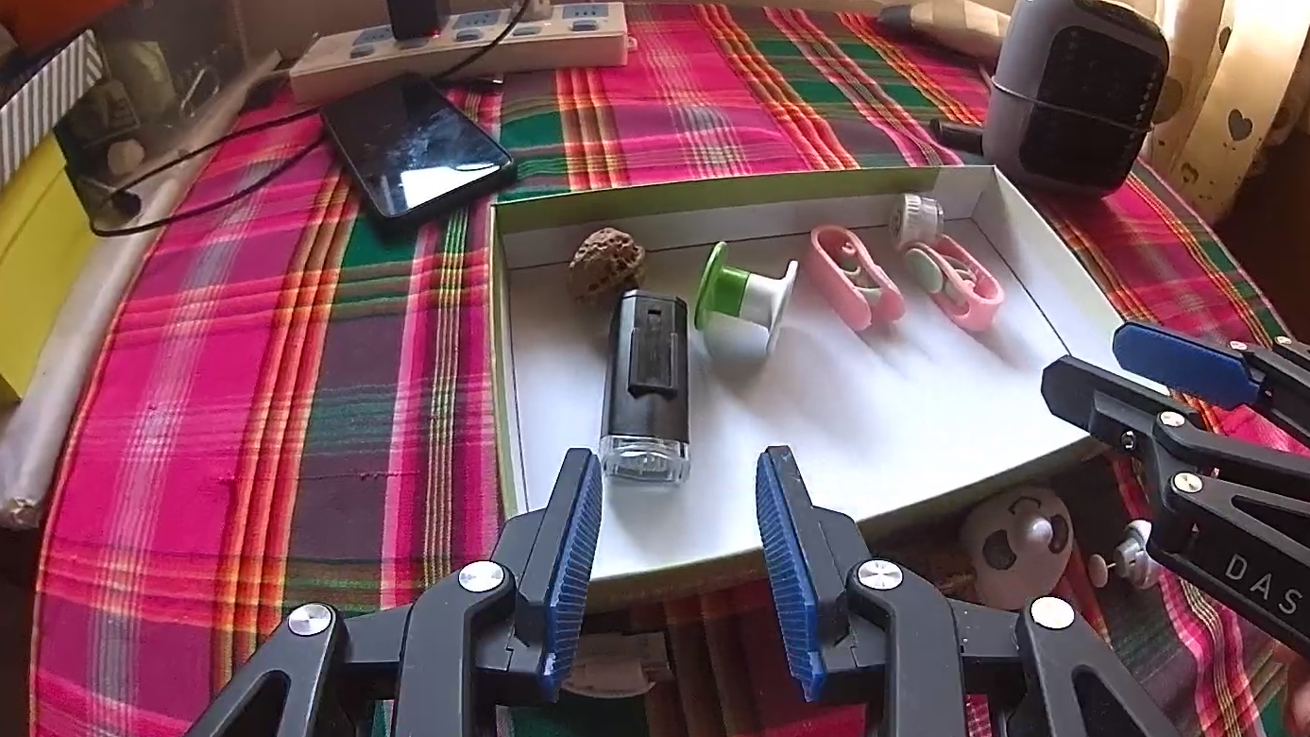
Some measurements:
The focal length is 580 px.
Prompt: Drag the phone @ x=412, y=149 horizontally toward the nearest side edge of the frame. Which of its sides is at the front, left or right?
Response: Left

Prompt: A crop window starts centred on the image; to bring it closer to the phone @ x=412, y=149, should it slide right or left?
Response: Left

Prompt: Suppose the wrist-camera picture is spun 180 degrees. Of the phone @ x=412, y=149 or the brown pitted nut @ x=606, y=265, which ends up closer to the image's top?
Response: The brown pitted nut

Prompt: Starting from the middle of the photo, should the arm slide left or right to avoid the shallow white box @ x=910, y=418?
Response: Left

